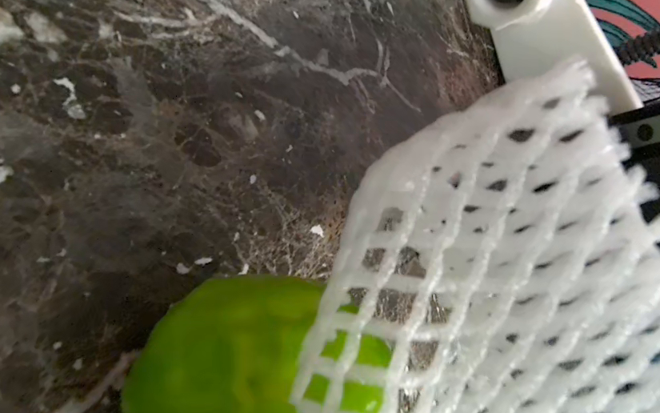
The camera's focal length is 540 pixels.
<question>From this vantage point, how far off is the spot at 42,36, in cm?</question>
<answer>approximately 17.3cm</answer>
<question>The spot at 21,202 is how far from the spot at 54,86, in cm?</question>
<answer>approximately 3.5cm</answer>
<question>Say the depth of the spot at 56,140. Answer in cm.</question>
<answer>approximately 16.9cm</answer>
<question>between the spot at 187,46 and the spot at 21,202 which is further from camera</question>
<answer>the spot at 187,46</answer>
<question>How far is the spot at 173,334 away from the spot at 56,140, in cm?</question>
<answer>approximately 6.9cm</answer>
